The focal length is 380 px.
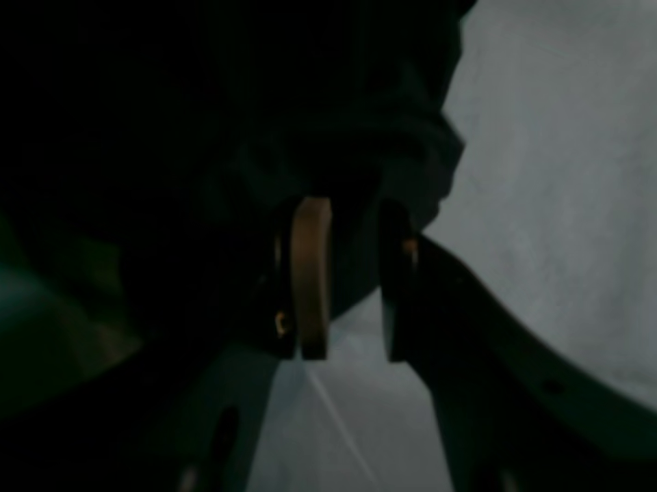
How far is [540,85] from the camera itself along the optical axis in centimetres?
20.2

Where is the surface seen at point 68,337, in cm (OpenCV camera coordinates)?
(-10.8, 3.8, 16.2)

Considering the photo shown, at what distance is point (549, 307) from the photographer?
194 mm

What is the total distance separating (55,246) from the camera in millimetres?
165

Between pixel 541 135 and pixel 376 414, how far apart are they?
0.174 meters

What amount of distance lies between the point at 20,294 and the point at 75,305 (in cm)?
2.8

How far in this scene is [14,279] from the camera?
16.9 cm

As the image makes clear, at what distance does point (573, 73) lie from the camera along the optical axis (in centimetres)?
20.4

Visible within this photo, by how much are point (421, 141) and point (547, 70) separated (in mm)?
102

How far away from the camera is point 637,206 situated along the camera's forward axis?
20.1 centimetres

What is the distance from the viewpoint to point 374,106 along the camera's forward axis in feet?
0.559

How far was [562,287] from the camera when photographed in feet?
0.642

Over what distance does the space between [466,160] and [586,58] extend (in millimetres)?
97

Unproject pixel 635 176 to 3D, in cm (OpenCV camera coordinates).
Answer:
(17.5, -4.0, 20.2)

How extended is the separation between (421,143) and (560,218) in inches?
3.73

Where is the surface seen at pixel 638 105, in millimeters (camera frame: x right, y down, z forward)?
(180, -82, 205)

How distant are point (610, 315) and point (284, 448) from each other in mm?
187

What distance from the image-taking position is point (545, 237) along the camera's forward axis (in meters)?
0.197
